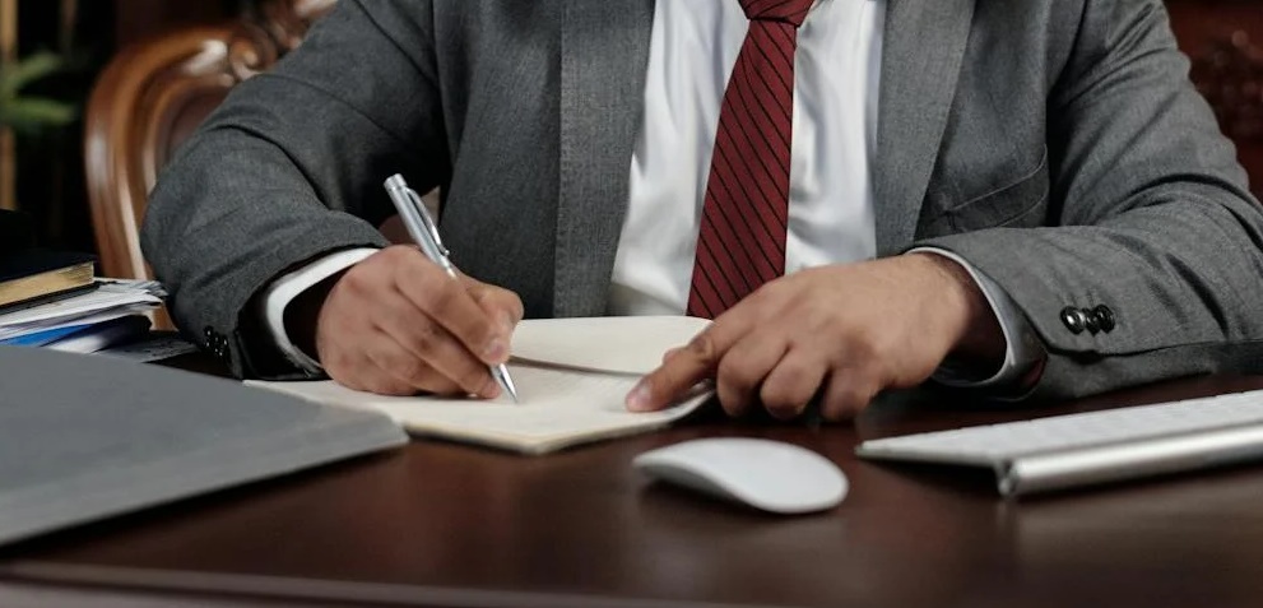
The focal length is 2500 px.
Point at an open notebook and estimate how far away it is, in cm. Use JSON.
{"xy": [547, 385], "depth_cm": 127.8}
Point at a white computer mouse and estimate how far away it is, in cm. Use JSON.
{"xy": [750, 473], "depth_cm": 103.9}
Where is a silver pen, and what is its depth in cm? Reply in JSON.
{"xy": [432, 250], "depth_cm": 132.4}
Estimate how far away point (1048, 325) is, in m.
1.31
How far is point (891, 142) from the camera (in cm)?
161.5
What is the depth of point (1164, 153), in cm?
158.5
